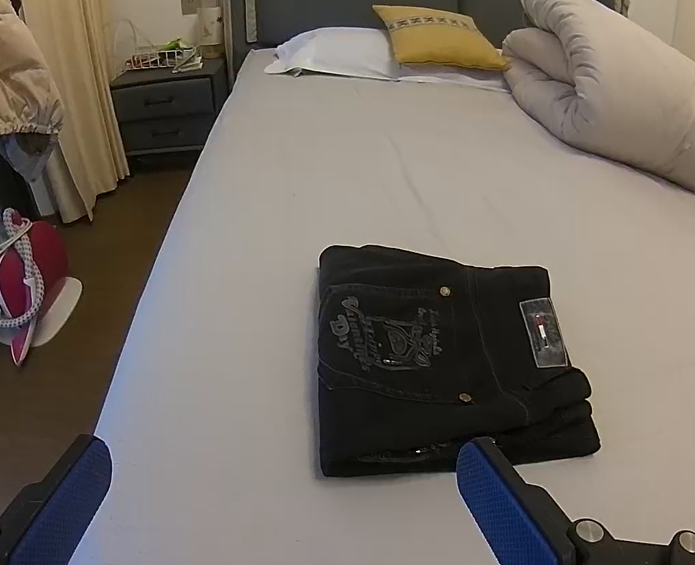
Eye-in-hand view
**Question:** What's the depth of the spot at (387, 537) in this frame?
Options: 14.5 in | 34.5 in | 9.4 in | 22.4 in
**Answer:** 9.4 in

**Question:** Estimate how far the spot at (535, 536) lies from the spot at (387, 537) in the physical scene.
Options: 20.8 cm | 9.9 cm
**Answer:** 20.8 cm

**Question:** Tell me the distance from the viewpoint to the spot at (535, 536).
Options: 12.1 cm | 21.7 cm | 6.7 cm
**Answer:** 6.7 cm

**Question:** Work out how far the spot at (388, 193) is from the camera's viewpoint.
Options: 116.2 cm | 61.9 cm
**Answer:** 61.9 cm

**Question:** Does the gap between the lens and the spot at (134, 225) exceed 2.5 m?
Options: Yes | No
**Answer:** No

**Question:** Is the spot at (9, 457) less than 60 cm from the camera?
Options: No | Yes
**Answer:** No

